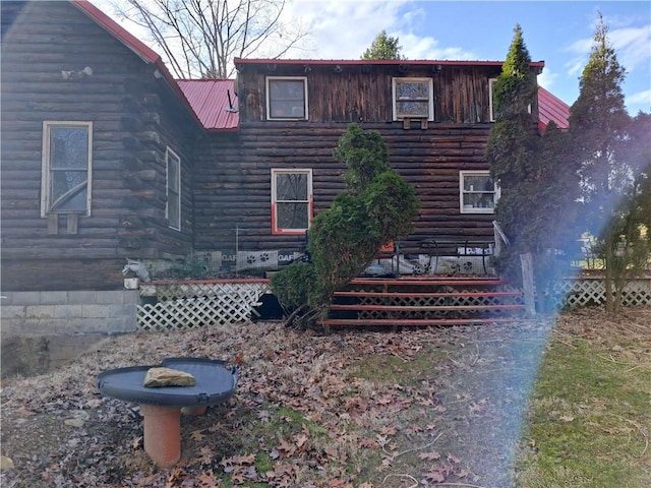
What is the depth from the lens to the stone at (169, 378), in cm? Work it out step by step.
Edges: (144, 379), (194, 377)
True span parallel to the image plane ~ 37.1 cm
Apparent span = sqrt((194 - 144)**2 + (379 - 377)**2) = 50 px
Focal length ~ 420 px
Depth = focal length * true span / apparent span = 420 * 37.1 / 50 = 311.6 cm
